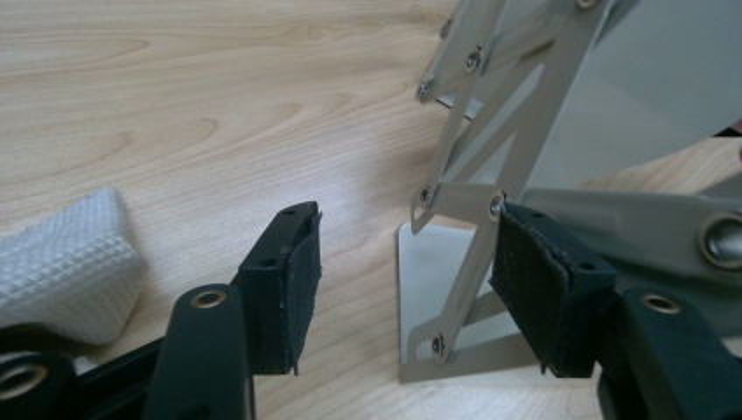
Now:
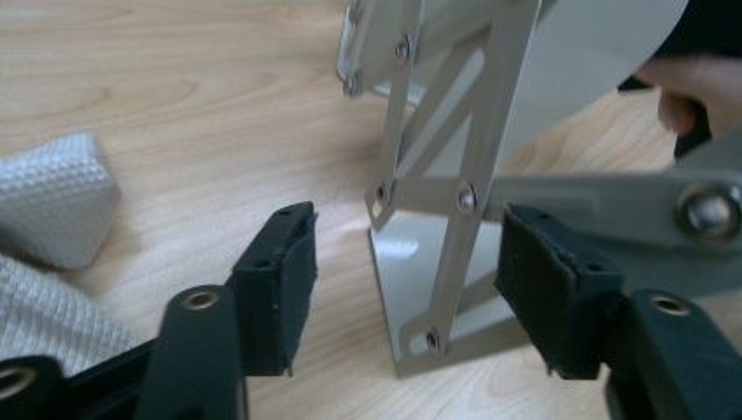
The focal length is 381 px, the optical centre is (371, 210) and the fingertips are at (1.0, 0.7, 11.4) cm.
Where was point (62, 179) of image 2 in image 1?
[88, 266]
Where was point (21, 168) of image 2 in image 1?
[47, 264]
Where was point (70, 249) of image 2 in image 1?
[99, 326]
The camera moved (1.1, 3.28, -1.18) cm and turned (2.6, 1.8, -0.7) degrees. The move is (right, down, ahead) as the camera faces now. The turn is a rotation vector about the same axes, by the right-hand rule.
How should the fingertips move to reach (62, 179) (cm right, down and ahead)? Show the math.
Match in image 1: (88, 266)
Lens distortion: small
Corrected for the turn = (88, 266) rotated by (-2.6, -1.8, 0.7) degrees = (66, 282)
Disparity in y = 282 - 179 = 103 px
Pixels from centre = 282 - 210 = 72 px
Depth = (focal length * move down - pixels from centre * move ahead) / disparity = (381 * 3.28 - 72 * (-1.18)) / 103 = (1249.68 - (-84.96)) / 103 = 1334.64 / 103 = 13.0 cm
Right of the camera: about -10.7 cm
Down from the camera: about -1.1 cm
Offset = (right, down, depth) - fingertips = (-10.7, -1.1, 13.0) - (1.0, 0.7, 11.4) = (-11.7, -1.8, 1.6) cm
If I closed now, would that point be between the fingertips? no
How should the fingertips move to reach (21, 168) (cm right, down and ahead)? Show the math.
Match in image 1: (47, 264)
Lens distortion: small
Corrected for the turn = (47, 264) rotated by (-2.6, -1.8, 0.7) degrees = (22, 279)
Disparity in y = 279 - 168 = 111 px
Pixels from centre = 279 - 210 = 69 px
Depth = (focal length * move down - pixels from centre * move ahead) / disparity = (381 * 3.28 - 69 * (-1.18)) / 111 = (1249.68 - (-81.42)) / 111 = 1331.1 / 111 = 12.0 cm
Right of the camera = (x - centre x) * depth / focal length = (21 - 371) * 12.0 / 381 = -11.0 cm
Down from the camera = (y - centre y) * depth / focal length = (168 - 210) * 12.0 / 381 = -1.3 cm
Offset = (right, down, depth) - fingertips = (-11.0, -1.3, 12.0) - (1.0, 0.7, 11.4) = (-12.0, -2.0, 0.6) cm
If I closed now, would that point be between the fingertips? no
